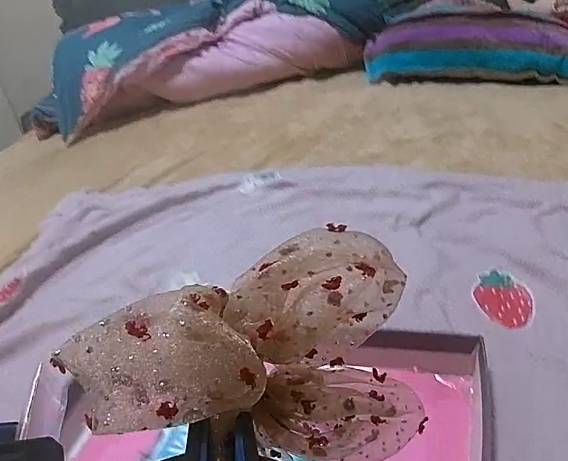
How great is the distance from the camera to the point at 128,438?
306mm

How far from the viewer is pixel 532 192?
0.512m

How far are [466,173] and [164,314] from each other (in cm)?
55.5

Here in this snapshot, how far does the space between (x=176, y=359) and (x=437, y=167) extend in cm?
57.5

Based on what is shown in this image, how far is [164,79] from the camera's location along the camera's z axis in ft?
3.901

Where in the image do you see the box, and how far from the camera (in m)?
(483, 413), 0.246 m

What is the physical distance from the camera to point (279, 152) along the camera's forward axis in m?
0.764

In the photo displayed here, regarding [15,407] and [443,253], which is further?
[443,253]

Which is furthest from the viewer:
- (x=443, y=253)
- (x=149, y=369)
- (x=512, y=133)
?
(x=512, y=133)

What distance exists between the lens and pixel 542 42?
0.901 meters

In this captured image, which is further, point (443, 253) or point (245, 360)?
point (443, 253)

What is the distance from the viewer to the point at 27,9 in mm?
2122

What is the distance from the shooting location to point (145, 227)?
58.3cm

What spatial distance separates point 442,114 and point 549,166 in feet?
0.890

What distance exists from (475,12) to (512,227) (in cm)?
80.5

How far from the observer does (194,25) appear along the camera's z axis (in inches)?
46.65

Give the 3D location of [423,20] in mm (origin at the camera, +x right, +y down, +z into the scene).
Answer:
(359, -535, 1022)

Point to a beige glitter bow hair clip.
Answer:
(261,346)

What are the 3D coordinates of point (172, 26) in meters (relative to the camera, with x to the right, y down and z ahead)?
(-0.291, -0.593, 1.180)
